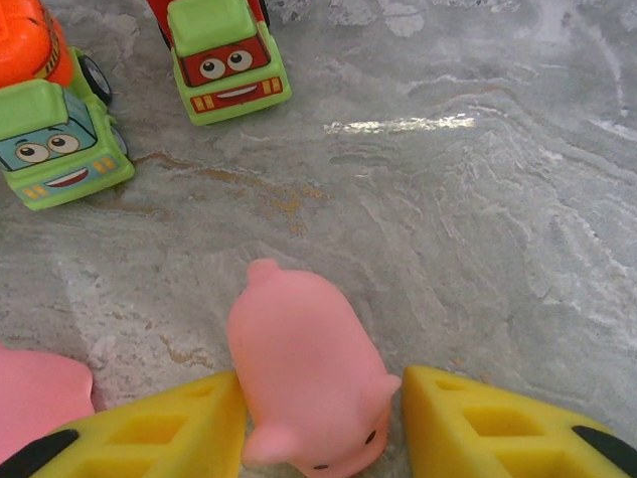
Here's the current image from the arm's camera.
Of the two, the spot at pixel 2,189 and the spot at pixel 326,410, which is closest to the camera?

The spot at pixel 326,410

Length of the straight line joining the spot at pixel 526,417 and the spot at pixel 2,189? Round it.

0.15 meters

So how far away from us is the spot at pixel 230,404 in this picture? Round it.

0.08 meters

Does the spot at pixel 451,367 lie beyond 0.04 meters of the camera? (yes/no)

Yes

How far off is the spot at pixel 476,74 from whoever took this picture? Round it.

0.12 meters

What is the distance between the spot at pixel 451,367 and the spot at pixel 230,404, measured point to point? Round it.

0.05 meters

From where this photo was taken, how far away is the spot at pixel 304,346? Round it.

0.08 meters

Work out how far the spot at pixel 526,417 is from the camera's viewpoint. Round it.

0.07 meters

